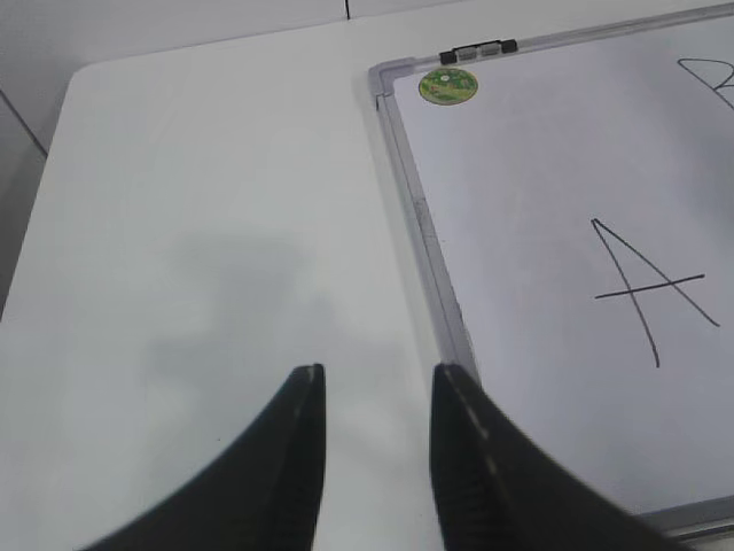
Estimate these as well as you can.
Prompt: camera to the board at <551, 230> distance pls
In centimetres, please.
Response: 44.1 centimetres

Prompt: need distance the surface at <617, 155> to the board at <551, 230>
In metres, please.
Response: 0.100 metres

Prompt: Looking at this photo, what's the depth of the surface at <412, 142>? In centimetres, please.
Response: 50.9 centimetres

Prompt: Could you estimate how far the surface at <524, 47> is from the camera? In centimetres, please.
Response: 57.0 centimetres

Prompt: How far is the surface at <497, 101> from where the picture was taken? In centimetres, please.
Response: 53.0 centimetres

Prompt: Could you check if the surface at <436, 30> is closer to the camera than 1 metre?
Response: yes

